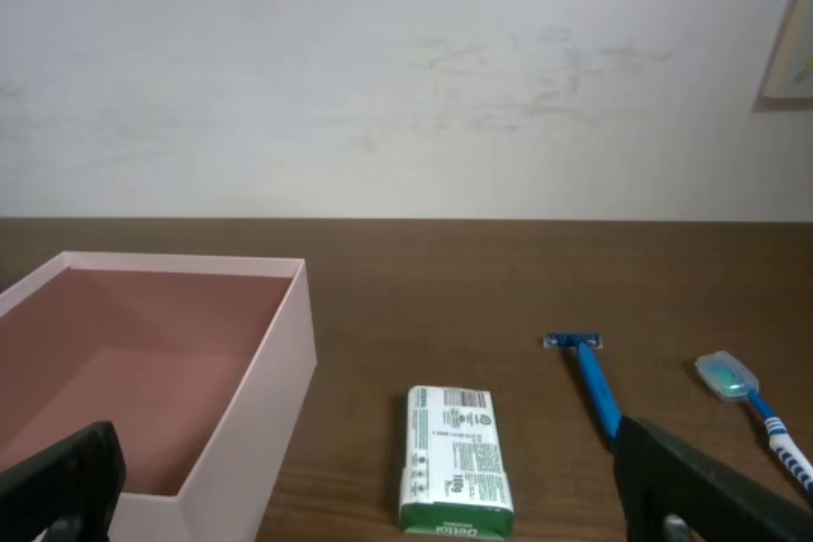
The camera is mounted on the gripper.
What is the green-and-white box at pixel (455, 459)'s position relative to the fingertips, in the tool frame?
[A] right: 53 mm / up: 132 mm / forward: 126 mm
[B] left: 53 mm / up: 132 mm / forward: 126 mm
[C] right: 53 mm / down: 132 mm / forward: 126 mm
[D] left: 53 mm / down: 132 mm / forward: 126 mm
C
